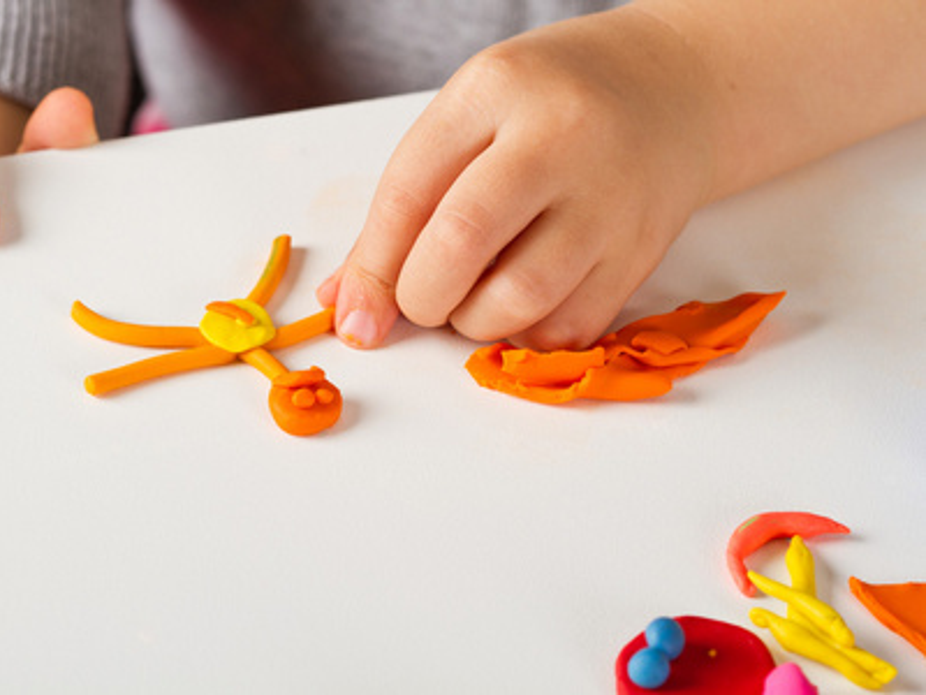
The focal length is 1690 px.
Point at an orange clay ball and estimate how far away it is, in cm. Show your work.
Position in the image: (304, 401)
Opposite edges: (269, 397), (341, 408)
Apparent size = √((341 − 269)² + (408 − 397)²) = 73 px
True size ≈ 1.5 cm
Depth = focal length × true size ÷ apparent size = 1690 × 1.5 ÷ 73 = 34.7 cm
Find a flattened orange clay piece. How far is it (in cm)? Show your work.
Position in the image: (626, 355)
Opposite edges: (482, 385), (781, 300)
Apparent size = √((781 − 482)² + (385 − 300)²) = 311 px
True size ≈ 6.6 cm
Depth = focal length × true size ÷ apparent size = 1690 × 6.6 ÷ 311 = 35.9 cm
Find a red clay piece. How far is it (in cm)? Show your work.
Position in the image: (767, 533)
Opposite edges: (728, 559), (827, 517)
Apparent size = √((827 − 728)² + (559 − 517)²) = 108 px
True size ≈ 2.1 cm
Depth = focal length × true size ÷ apparent size = 1690 × 2.1 ÷ 108 = 32.9 cm
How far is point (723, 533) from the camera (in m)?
0.329
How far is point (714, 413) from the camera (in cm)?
35.5
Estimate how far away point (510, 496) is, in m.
0.334
